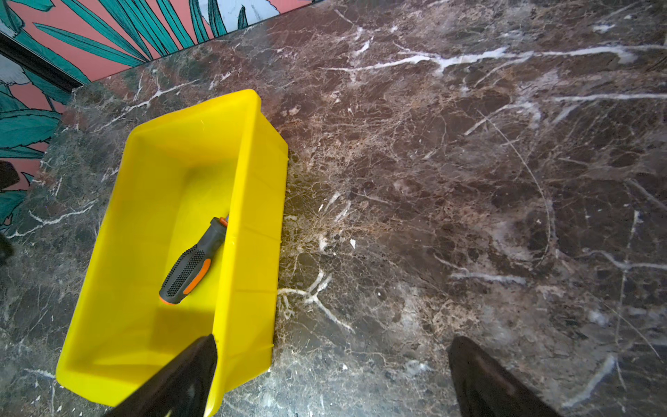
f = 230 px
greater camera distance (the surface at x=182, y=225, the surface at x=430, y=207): The surface at x=182, y=225.
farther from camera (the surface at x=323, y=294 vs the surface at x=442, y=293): The surface at x=323, y=294.
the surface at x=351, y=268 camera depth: 20.9 centimetres.
